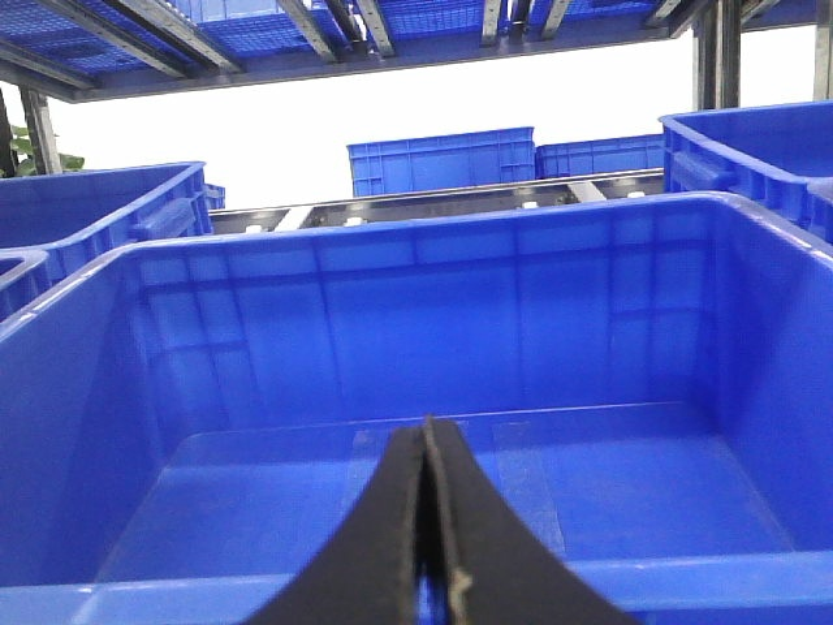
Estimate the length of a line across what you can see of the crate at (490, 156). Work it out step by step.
Real size: about 42.2 cm
Edges: (351, 171), (534, 153)
Apparent size = sqrt((534 - 351)^2 + (171 - 153)^2) = 184 px
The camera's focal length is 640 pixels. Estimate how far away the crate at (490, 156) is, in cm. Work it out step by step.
Distance = focal length * real size / apparent size = 640 * 42.2 / 184 = 146.8 cm
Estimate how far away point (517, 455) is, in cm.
45.0
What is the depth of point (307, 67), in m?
2.053
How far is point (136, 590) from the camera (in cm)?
16.4
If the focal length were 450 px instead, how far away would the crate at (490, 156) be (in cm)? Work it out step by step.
Distance = focal length * real size / apparent size = 450 * 42.2 / 184 = 103.2 cm
